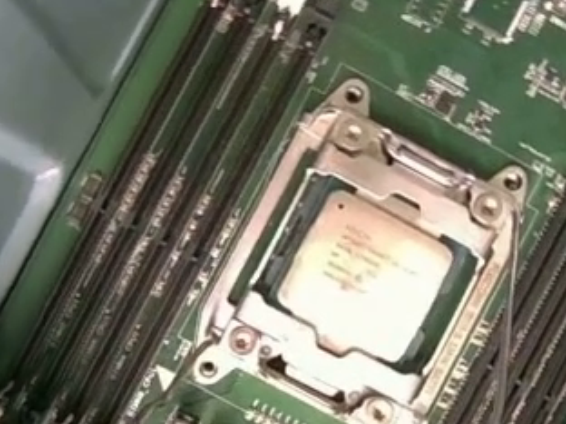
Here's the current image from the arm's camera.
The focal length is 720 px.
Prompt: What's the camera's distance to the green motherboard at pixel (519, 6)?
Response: about 0.231 m

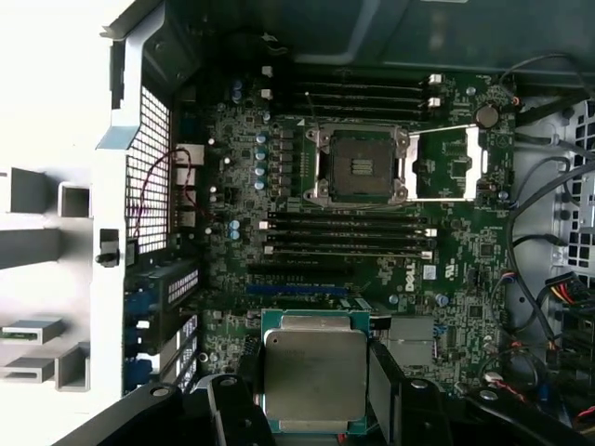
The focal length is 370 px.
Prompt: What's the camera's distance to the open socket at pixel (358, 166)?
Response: about 0.336 m

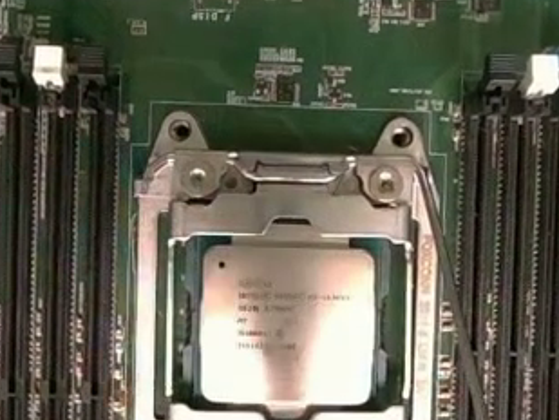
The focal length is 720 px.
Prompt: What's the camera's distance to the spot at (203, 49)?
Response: about 0.183 m

